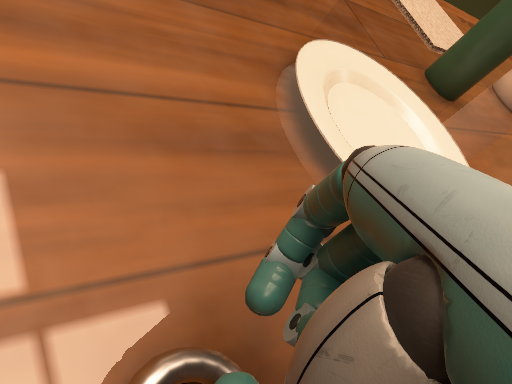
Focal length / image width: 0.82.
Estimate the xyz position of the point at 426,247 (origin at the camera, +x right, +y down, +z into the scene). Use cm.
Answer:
(3.5, 1.1, 8.7)

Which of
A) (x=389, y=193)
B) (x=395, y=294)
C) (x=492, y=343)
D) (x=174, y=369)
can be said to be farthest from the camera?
(x=174, y=369)

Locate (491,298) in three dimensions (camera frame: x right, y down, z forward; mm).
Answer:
(38, 17, 68)

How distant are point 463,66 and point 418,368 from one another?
655 millimetres

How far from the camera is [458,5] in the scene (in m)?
2.260

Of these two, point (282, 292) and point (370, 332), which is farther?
point (282, 292)

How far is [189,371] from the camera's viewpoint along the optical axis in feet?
0.621

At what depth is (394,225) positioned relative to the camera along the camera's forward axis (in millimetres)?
100

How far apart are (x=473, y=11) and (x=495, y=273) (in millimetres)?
2585

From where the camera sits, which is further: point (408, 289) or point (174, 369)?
point (174, 369)

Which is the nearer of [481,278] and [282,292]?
[481,278]

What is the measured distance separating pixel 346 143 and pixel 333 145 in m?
0.026

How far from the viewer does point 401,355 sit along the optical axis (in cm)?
8.0

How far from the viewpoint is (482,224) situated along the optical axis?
79 mm

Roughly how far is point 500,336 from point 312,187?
13.4cm

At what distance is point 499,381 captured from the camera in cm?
6.2

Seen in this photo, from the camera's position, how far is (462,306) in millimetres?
72

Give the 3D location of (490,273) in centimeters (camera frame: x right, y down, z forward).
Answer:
(3.9, 1.4, 7.0)

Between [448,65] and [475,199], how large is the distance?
63.9cm

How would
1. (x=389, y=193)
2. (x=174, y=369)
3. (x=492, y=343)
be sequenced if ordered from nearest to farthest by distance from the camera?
1. (x=492, y=343)
2. (x=389, y=193)
3. (x=174, y=369)

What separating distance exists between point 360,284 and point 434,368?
0.021 metres

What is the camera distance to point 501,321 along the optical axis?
0.212 feet

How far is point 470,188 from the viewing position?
0.091m
